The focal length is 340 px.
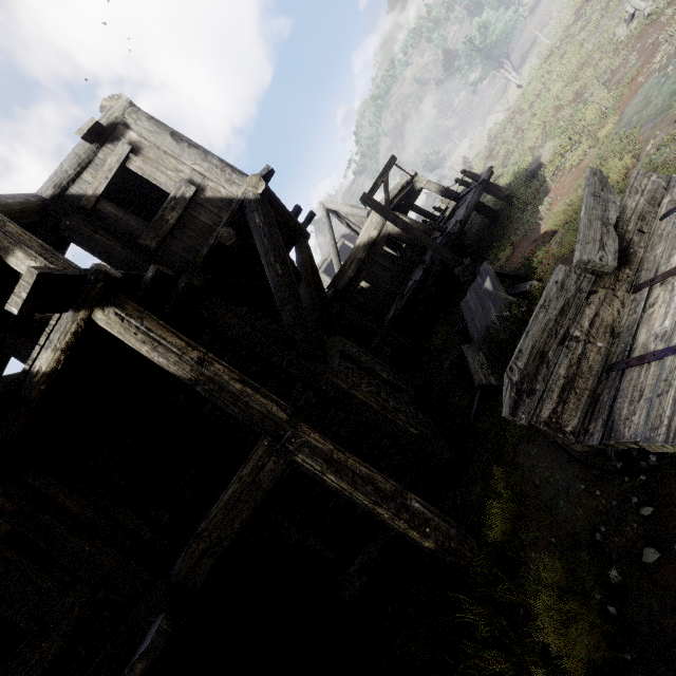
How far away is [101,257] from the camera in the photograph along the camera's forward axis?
5.95 m

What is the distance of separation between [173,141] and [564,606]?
7.81 meters

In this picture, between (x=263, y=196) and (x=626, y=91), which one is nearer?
(x=263, y=196)

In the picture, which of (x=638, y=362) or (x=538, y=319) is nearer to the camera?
(x=638, y=362)

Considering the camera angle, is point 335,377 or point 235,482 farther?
point 335,377

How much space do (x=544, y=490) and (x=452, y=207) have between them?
1582cm

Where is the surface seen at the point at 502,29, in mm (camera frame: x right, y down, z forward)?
(22702, -42704, 46719)

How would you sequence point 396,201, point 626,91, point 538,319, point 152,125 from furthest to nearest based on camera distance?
point 396,201 > point 626,91 > point 152,125 > point 538,319

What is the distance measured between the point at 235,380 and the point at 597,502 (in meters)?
3.69

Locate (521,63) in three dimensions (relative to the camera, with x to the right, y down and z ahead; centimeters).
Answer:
(2809, -4202, 5181)

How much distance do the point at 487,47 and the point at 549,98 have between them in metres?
45.3

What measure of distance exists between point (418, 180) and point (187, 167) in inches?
491

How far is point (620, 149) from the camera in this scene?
7.05 m

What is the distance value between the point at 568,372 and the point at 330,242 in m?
17.5

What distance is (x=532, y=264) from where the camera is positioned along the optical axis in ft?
25.9

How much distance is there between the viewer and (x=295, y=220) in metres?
8.22

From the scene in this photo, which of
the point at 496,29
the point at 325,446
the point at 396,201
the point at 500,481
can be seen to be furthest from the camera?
the point at 496,29

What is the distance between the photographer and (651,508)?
8.18 ft

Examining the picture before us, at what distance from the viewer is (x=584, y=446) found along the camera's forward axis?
247 centimetres

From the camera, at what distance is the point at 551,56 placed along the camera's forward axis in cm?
1911

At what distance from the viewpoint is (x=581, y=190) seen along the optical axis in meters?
8.01

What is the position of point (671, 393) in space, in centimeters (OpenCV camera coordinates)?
(199, 33, 202)

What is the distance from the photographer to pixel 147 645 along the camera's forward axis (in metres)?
2.95
